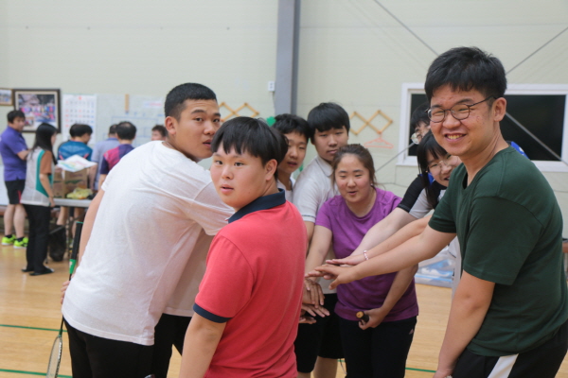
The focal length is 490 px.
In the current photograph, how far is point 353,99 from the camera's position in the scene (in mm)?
6645

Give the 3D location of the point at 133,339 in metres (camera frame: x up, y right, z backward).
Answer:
(-0.45, -0.44, -1.45)

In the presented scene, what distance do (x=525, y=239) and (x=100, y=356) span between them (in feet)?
3.96

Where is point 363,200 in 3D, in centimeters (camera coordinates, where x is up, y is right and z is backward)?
(-5, 34, -206)

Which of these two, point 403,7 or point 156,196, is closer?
point 156,196

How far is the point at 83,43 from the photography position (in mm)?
7391

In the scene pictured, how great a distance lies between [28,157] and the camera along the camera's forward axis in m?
5.24

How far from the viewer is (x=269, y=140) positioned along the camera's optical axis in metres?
1.26

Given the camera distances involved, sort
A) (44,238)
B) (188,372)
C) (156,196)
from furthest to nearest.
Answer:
(44,238)
(156,196)
(188,372)

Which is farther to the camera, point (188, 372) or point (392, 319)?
point (392, 319)

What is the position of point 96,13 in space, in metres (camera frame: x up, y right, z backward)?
(2.63, -2.82, -7.33)

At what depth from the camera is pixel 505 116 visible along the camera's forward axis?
6.25 meters

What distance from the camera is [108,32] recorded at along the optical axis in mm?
7316

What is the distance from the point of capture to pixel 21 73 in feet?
24.9

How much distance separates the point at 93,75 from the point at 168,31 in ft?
4.42

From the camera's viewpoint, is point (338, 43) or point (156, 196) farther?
point (338, 43)

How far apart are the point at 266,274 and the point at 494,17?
622cm

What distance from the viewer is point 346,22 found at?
665 centimetres

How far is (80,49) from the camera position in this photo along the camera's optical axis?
740 cm

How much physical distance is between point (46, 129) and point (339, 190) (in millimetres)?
4107

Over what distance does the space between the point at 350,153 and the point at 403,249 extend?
0.58 metres

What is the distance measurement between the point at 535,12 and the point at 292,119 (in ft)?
17.3

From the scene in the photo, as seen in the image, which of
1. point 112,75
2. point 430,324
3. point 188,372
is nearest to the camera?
point 188,372
